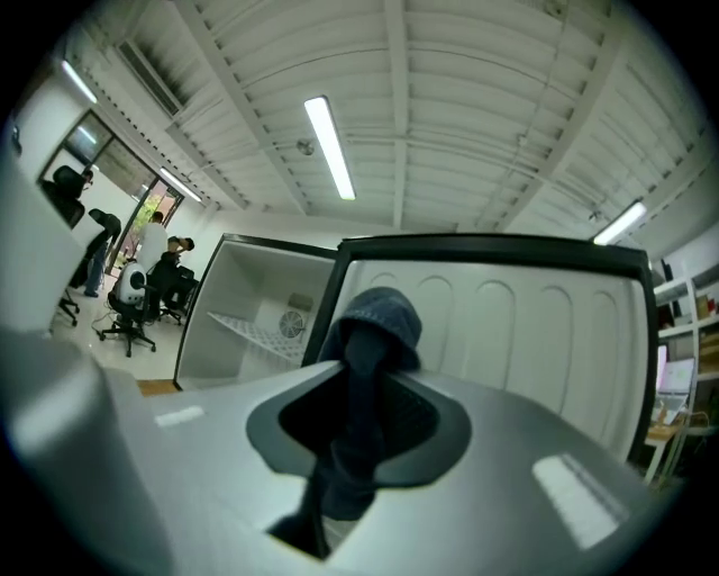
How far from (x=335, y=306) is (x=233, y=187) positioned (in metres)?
4.270

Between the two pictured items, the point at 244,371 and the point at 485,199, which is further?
the point at 485,199

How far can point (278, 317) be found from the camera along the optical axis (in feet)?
1.671

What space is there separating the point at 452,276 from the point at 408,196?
2345mm

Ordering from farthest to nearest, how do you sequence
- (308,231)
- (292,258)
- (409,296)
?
(308,231) > (292,258) > (409,296)

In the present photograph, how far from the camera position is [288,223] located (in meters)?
3.018

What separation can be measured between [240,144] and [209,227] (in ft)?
8.409

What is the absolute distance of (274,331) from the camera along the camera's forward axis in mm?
496

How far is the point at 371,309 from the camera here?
0.101 m

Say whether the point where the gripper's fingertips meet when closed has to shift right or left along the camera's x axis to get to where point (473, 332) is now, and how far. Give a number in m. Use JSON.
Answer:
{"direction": "right", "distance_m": 0.099}

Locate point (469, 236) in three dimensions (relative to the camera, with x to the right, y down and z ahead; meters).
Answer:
(0.102, -0.041, 0.141)

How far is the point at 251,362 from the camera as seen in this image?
0.473 metres

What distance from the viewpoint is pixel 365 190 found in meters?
2.253

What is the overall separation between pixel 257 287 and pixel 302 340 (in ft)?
0.813

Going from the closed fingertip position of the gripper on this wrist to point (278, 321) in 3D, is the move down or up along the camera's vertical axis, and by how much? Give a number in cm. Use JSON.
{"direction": "down", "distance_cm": 8.0}

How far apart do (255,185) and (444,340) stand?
3769mm

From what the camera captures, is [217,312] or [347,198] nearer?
[217,312]

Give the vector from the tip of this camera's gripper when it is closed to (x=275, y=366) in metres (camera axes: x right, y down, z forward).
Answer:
(-0.254, 0.213, 0.351)

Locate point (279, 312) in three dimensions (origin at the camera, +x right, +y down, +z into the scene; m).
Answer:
(-0.265, 0.105, 0.516)

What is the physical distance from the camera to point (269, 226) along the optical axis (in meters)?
3.049

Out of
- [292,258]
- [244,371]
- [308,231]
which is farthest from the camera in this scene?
[308,231]

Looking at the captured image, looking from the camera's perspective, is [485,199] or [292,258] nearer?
[292,258]

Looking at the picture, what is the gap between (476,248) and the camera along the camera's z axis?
135mm

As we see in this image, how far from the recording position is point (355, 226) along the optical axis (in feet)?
9.144

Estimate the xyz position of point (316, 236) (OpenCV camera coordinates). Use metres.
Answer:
(-0.758, -0.739, 2.809)

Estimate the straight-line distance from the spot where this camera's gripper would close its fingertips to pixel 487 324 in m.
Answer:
0.111

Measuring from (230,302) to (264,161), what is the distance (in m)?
2.750
